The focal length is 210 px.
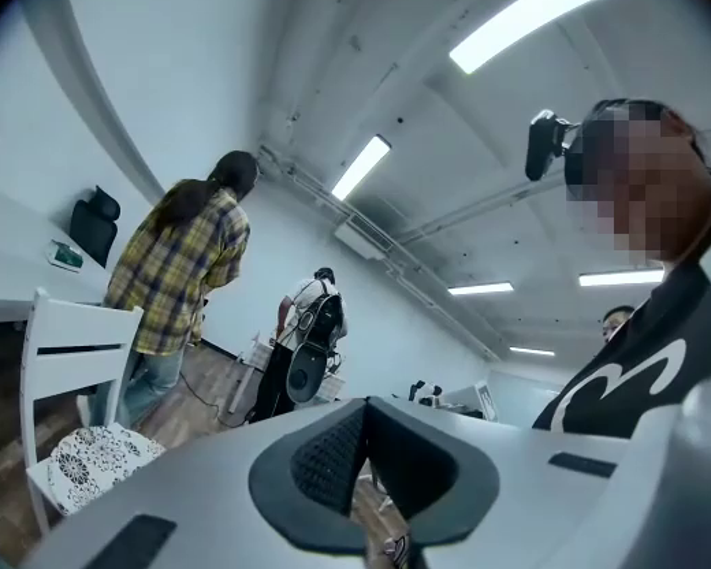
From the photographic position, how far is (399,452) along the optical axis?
0.229ft

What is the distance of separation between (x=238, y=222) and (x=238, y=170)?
209 mm

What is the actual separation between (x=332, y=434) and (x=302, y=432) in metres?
0.013

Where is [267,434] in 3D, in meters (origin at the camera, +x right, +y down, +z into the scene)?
(-0.034, 0.056, 0.064)

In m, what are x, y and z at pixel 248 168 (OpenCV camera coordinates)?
(-0.410, -0.447, 0.700)

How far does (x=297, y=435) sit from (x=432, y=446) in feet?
0.163

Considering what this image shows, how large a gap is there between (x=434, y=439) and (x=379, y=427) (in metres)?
0.033

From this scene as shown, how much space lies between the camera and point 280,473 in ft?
0.144

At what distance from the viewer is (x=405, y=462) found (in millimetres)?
66

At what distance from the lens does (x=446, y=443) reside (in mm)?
56

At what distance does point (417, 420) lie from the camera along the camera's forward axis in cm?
7.3

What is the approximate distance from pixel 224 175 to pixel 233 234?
0.235 m

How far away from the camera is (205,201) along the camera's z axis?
56.5cm

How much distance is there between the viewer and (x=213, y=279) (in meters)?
0.679

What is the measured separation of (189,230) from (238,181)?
10.67 inches

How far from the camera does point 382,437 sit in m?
0.081

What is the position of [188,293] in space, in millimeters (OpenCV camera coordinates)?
(-539, 19, 567)

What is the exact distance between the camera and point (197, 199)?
1.771ft
